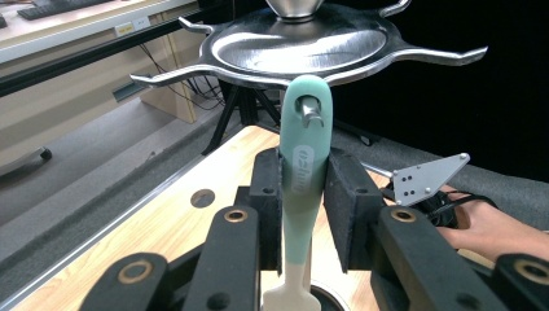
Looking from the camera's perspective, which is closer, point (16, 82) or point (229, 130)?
point (16, 82)

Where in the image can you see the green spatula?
(303, 169)

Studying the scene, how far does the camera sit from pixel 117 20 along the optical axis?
1.195 m

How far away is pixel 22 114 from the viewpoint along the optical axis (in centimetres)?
109.3

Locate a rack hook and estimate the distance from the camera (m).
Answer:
[310, 112], 0.089 m

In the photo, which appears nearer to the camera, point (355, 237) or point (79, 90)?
point (355, 237)

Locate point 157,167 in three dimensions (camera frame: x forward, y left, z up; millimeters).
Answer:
(1498, 621, -69)

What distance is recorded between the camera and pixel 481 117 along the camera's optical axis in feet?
3.682

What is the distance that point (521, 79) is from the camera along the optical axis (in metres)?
0.975

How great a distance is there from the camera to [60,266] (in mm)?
1104

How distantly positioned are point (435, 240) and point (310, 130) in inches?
1.93

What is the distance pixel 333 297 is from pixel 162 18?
1438 mm

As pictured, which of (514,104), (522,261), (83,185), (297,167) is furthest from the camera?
(83,185)

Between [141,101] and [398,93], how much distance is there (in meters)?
1.716

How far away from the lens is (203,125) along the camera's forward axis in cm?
177.3

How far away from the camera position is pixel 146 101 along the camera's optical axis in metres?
1.998

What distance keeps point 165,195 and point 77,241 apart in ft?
3.011

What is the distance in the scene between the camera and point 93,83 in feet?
4.112

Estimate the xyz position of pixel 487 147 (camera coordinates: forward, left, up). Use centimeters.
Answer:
(117.5, -90.6, 3.3)
